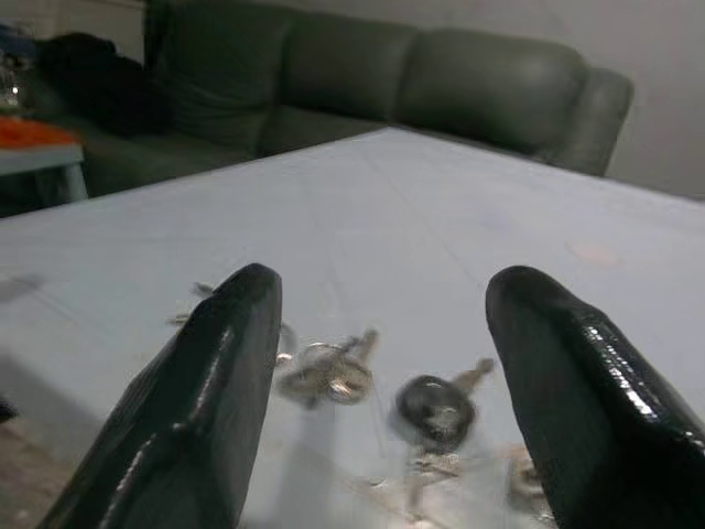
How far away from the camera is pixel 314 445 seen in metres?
0.186

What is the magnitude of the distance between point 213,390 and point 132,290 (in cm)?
22.6

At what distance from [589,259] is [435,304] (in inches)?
8.27

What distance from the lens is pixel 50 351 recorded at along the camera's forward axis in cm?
20.9

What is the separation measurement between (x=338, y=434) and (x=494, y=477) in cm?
6.7

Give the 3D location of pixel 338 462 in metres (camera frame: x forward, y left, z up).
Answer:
(0.181, 0.006, -0.082)

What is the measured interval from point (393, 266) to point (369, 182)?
0.213m

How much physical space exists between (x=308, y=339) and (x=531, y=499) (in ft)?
0.416

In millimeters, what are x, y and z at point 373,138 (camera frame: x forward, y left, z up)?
(763, -37, 207)

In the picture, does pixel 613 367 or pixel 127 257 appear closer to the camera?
pixel 613 367

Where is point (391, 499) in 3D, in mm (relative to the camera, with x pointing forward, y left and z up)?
(170, -15, -91)

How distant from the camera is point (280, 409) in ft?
0.655

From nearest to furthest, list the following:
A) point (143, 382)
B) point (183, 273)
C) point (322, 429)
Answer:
1. point (143, 382)
2. point (322, 429)
3. point (183, 273)

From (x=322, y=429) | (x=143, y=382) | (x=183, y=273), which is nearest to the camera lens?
(x=143, y=382)

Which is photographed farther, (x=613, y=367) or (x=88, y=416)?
(x=88, y=416)

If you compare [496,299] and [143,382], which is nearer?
[143,382]

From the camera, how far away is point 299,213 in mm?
407

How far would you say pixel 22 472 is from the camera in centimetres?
89.1

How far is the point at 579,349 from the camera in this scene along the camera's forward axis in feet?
0.222

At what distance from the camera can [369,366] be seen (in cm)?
23.2

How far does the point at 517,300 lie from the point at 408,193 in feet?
1.427

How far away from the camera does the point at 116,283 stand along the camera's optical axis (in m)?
0.263

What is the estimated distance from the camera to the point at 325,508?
16.3cm
